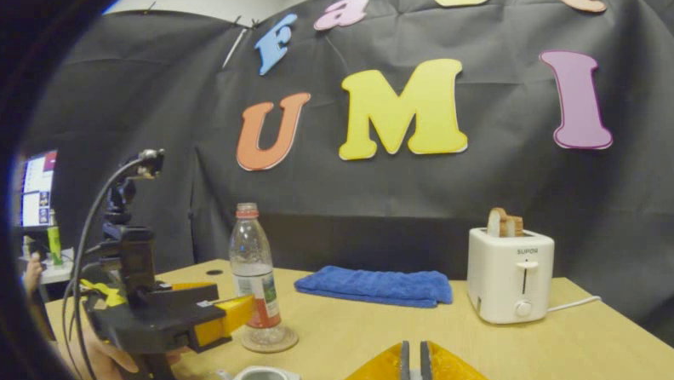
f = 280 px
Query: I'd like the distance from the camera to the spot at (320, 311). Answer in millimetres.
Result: Around 505mm.
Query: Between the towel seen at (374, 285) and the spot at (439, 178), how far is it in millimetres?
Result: About 342mm, straight-line.
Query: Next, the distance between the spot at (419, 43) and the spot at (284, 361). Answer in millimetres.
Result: That's roughly 937mm.
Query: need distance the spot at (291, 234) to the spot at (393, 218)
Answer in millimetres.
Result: About 349mm.
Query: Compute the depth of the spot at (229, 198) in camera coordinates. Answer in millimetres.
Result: Estimated at 1016mm.
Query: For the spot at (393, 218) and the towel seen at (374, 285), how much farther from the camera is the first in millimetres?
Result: 107mm, approximately.
